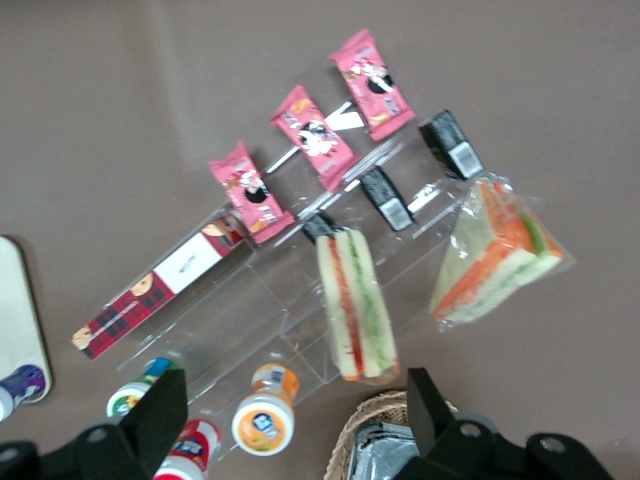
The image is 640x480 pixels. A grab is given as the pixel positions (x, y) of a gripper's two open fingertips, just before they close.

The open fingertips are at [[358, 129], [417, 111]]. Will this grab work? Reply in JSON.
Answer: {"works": false, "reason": "off_balance"}

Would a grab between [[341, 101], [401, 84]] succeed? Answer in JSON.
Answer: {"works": true}

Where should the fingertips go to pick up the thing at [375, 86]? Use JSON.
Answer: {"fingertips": [[344, 104], [393, 74]]}

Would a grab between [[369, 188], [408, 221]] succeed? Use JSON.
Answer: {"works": false, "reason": "finger_hits_object"}

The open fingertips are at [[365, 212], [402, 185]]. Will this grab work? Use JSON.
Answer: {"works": true}

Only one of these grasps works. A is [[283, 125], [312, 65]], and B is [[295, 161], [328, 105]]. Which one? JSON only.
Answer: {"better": "B", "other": "finger_hits_object"}

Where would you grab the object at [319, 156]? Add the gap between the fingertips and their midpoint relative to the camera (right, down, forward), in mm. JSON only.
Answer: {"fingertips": [[296, 157], [335, 121]], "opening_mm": 68, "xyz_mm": [-11, -130, 497]}

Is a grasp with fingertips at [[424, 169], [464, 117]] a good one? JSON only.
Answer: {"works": true}

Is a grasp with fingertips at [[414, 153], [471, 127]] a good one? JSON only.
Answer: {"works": true}

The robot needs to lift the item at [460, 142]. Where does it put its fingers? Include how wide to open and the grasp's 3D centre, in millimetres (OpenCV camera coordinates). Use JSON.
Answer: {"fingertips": [[423, 165], [472, 131]], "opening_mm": 63, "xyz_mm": [134, -100, 418]}

